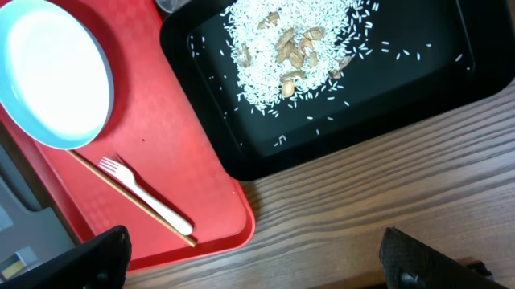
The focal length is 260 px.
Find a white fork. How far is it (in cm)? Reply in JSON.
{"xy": [118, 171], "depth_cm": 36.2}
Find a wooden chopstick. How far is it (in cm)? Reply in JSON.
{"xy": [90, 167], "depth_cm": 37.3}
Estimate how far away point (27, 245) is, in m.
0.390
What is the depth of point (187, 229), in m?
0.363
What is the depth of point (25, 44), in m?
0.333
